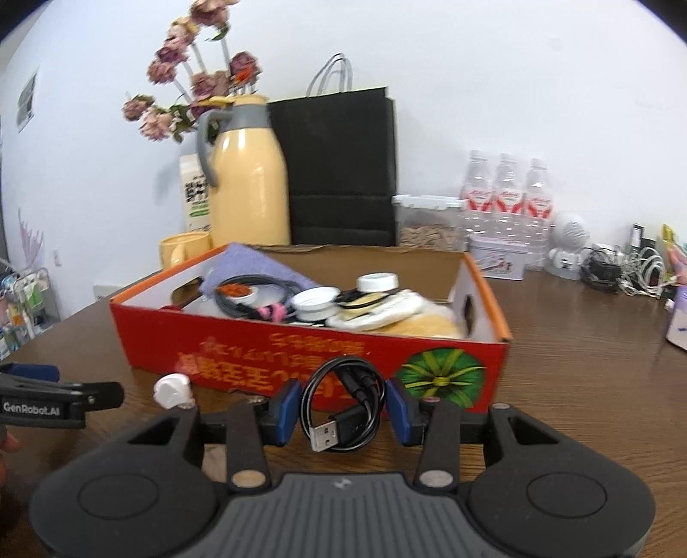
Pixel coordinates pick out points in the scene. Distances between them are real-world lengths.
**Please give distance of the point at (492, 84) from the point at (98, 162).**
125.7 cm

**Report the depth value at the point at (349, 285).**
42.2 cm

**Looking at this photo, is the point at (91, 204) farther from the camera than the point at (504, 156)? True or false?**
true

